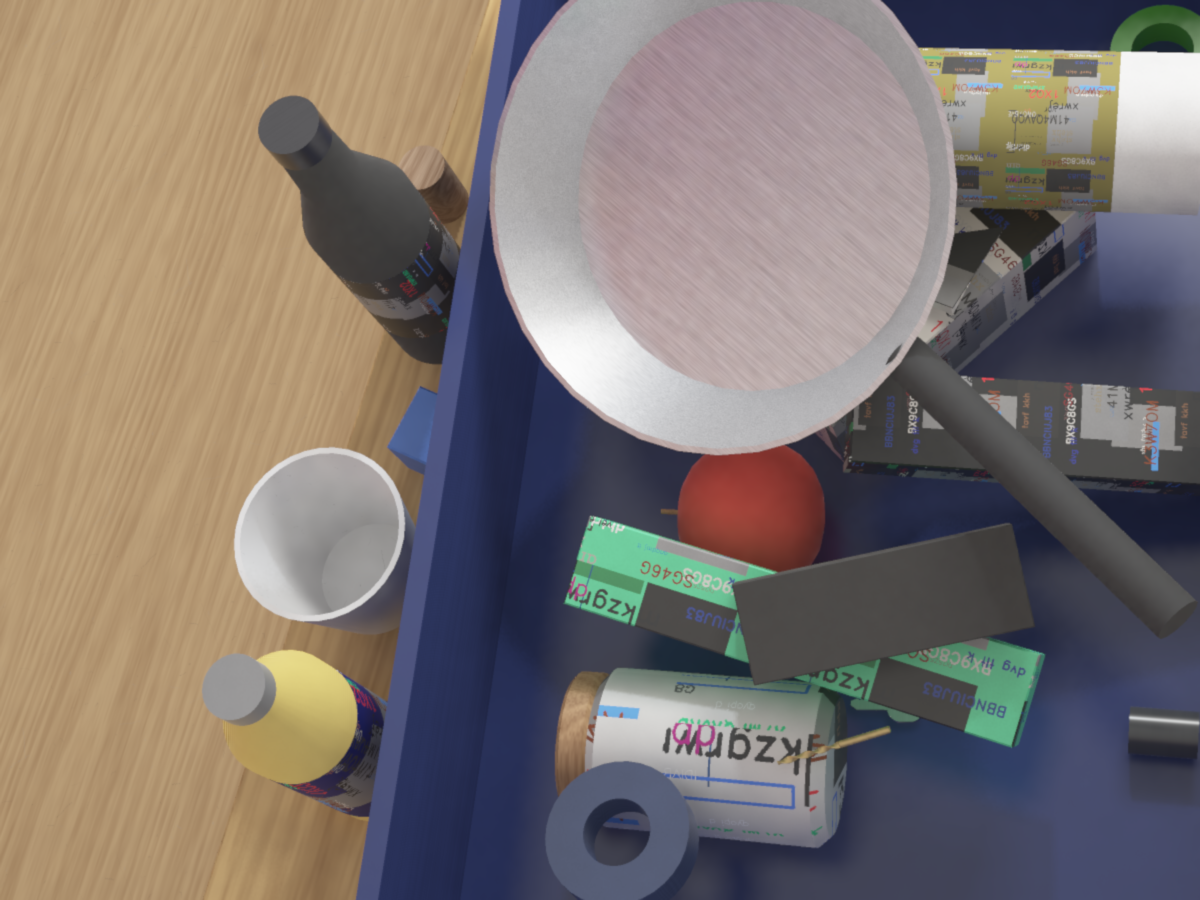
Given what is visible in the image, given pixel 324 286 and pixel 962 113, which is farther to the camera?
pixel 324 286

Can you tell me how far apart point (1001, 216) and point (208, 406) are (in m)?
1.357

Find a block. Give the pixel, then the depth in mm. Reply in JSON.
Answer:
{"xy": [883, 604], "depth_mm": 931}

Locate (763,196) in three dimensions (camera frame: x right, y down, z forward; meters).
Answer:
(0.078, -0.121, 0.998)

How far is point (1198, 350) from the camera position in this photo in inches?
41.62

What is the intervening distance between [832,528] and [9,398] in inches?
57.35

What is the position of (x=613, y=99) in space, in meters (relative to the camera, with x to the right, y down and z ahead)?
(0.007, -0.174, 1.032)

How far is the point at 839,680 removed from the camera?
95.5cm

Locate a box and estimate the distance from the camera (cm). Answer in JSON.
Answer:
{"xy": [708, 618], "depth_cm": 97.4}

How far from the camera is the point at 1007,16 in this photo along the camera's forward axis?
114.4cm

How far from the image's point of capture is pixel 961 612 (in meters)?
0.926

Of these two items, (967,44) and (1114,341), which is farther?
(967,44)

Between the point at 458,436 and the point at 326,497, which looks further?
the point at 326,497

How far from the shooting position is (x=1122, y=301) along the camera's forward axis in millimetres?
1075

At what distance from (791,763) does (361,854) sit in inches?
9.94

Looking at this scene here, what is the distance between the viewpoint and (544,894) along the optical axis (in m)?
1.049

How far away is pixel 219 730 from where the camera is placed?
2116 mm

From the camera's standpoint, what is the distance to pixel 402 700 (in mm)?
975

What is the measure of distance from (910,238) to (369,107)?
4.707 feet
